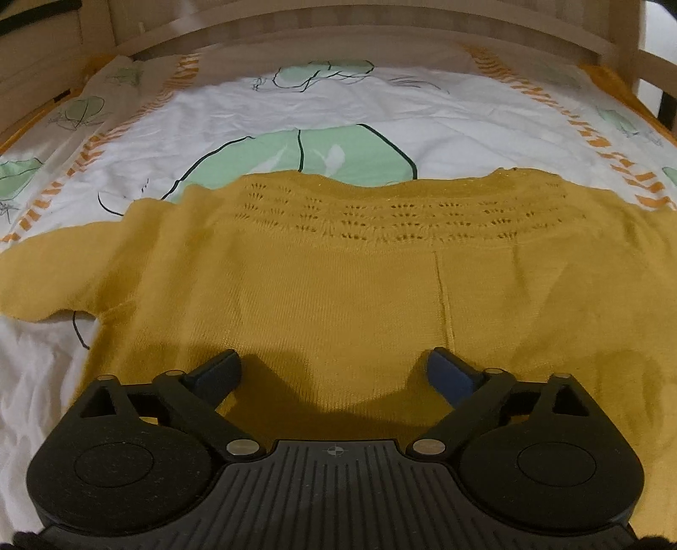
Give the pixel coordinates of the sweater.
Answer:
(338, 288)

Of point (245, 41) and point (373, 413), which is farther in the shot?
point (245, 41)

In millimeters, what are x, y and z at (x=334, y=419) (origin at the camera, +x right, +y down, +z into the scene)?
(0, 51, 111)

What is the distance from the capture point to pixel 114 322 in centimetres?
14.7

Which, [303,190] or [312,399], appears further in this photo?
[303,190]

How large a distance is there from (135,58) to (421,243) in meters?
1.176

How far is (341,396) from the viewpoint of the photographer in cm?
11.5

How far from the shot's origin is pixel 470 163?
0.734 feet

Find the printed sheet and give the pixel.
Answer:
[381,114]

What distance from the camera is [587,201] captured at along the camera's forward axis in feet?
0.610

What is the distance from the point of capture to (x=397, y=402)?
4.39 inches

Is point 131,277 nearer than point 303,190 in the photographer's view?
Yes

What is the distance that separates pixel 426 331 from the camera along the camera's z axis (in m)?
0.128

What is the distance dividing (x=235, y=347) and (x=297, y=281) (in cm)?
4.6

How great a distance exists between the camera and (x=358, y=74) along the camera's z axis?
45.3 centimetres

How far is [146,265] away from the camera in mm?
176

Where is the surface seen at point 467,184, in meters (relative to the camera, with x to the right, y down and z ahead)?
(0.095, -0.071, 0.203)

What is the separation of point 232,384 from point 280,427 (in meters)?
0.025

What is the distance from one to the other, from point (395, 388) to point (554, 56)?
1.047 meters
